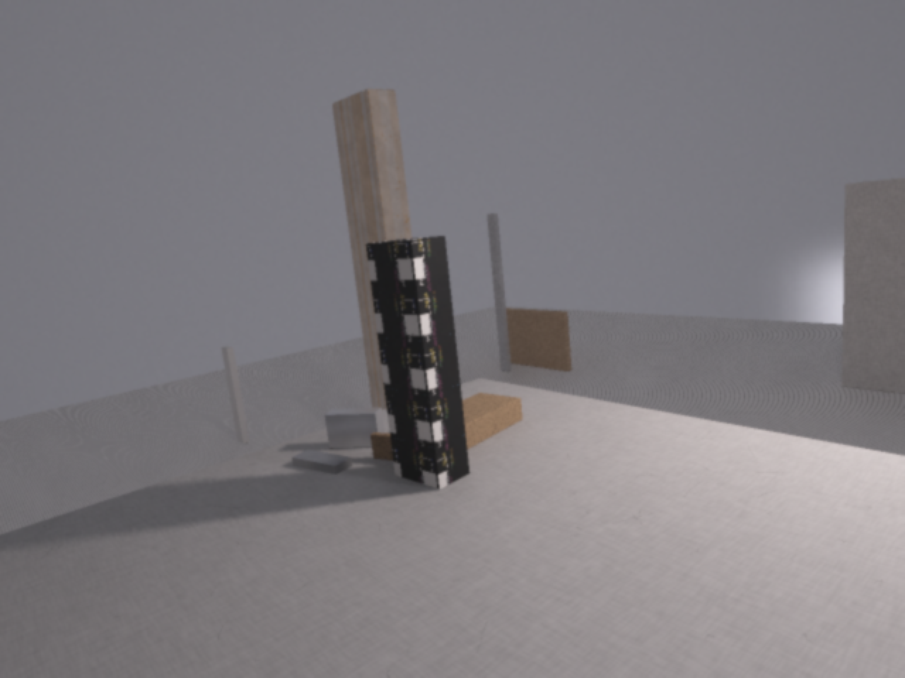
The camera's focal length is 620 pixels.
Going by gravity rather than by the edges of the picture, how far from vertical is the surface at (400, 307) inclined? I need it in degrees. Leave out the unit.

0

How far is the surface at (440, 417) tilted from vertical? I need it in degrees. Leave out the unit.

0

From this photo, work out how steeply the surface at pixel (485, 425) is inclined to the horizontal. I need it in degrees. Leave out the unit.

89

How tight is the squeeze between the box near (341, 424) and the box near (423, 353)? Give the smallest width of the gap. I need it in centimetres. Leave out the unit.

8.5

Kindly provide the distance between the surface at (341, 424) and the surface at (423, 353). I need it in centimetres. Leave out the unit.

22.4

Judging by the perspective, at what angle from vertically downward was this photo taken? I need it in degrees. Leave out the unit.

79

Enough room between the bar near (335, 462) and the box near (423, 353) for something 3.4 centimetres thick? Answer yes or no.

Yes.

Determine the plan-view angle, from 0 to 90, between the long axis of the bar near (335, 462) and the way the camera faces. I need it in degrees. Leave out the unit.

54

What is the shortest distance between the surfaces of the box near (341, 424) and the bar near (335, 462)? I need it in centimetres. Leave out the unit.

3.3

